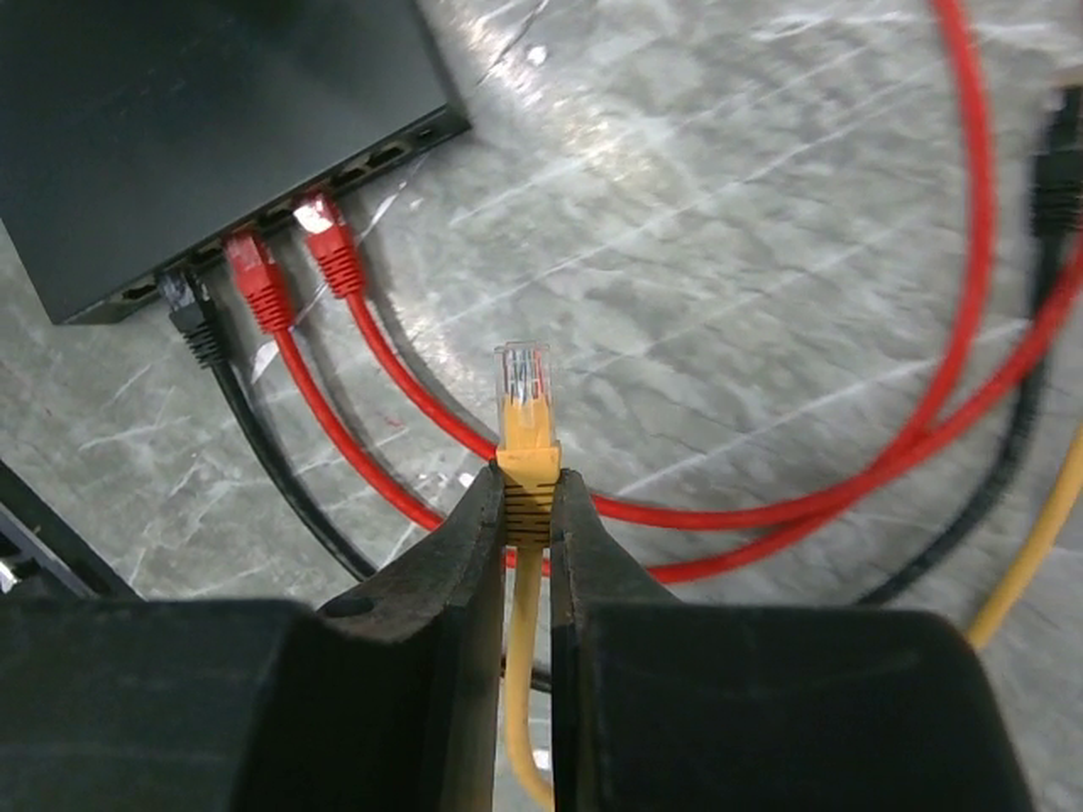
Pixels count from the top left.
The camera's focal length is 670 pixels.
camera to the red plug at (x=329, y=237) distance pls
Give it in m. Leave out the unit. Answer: 0.21
